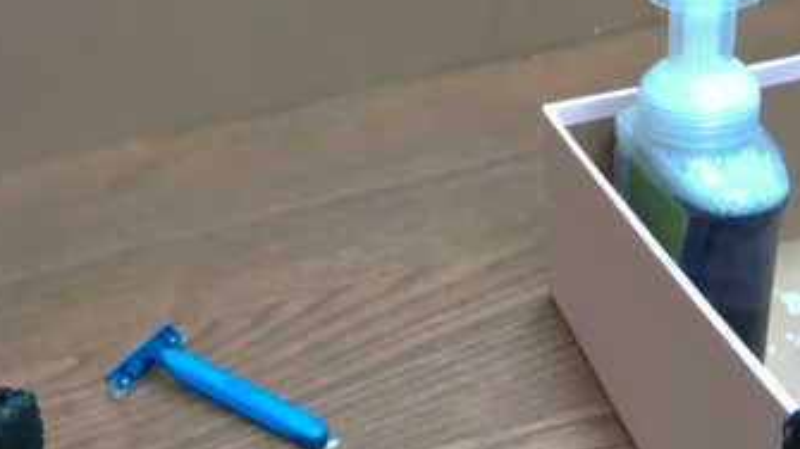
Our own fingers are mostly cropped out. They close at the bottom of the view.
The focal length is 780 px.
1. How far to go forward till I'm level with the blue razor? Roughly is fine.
roughly 19 centimetres
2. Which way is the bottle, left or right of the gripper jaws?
right
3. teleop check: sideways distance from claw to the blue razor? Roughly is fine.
8 centimetres to the left
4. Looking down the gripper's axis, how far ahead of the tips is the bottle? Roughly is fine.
roughly 17 centimetres
